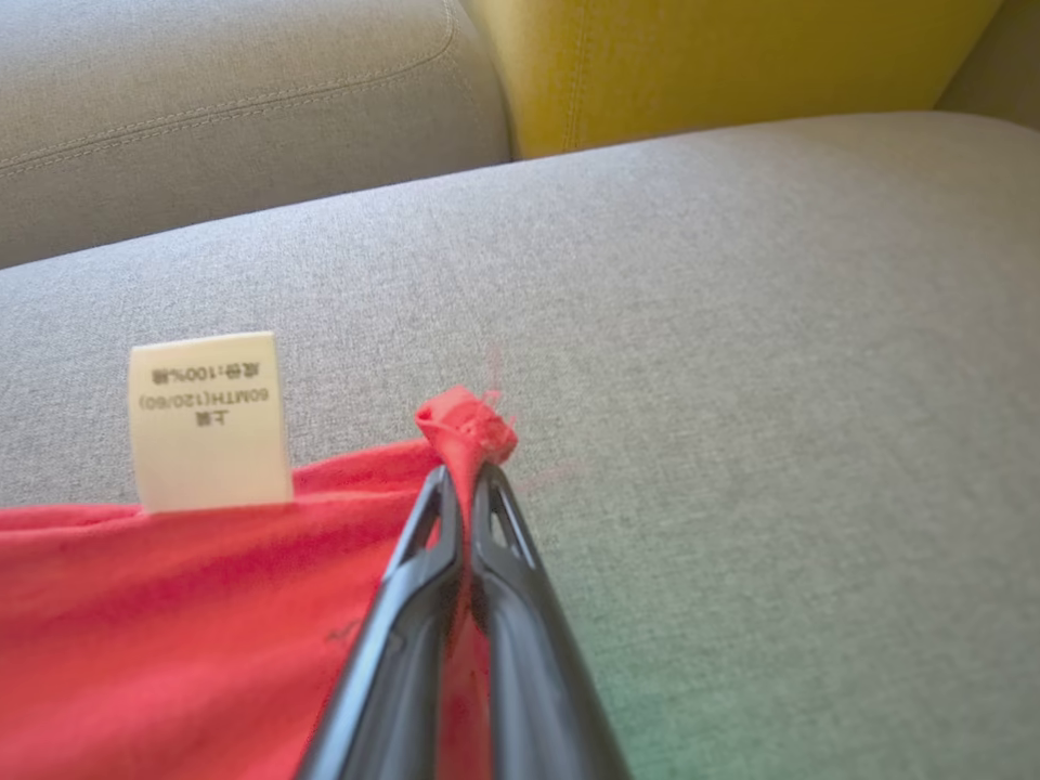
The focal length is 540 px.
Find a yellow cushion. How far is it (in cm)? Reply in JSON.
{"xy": [622, 68], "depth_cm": 32.0}
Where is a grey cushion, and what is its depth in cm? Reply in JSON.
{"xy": [800, 317], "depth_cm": 17.7}
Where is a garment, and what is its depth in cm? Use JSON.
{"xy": [49, 640], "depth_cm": 12.1}
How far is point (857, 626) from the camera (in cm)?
12.5
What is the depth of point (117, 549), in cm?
12.9
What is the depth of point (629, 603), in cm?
13.0
